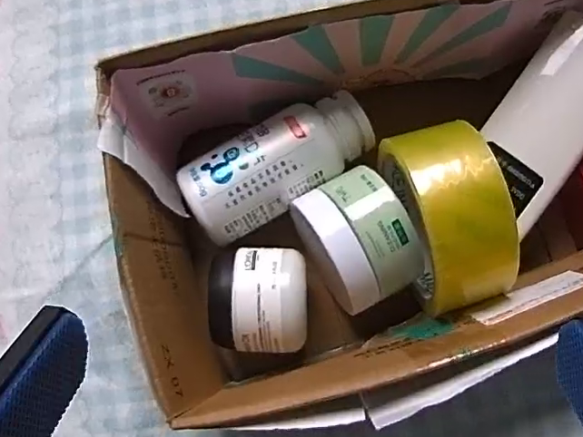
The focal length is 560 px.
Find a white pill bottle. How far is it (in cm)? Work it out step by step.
Pixel: (244, 183)
Edges: (191, 213), (365, 114)
Apparent size = √((365 − 191)² + (213 − 114)²) = 200 px
Physical size ≈ 10.9 cm
Distance = focal length × physical size ÷ apparent size = 560 × 10.9 ÷ 200 = 30.5 cm
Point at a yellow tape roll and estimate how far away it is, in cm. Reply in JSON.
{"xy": [441, 170], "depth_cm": 25.3}
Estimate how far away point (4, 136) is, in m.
0.34
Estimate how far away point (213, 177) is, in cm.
29.1
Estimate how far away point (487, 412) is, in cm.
30.6
